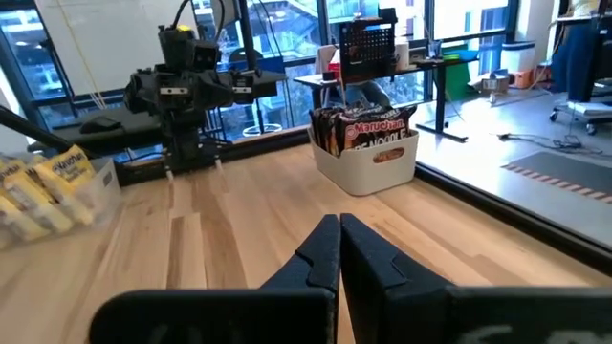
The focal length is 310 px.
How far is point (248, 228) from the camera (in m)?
0.452
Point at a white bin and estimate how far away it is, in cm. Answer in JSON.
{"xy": [368, 170], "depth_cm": 48.4}
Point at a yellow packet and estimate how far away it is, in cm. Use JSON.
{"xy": [26, 191], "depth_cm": 45.8}
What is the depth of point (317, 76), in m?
2.786
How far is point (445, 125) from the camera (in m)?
3.590
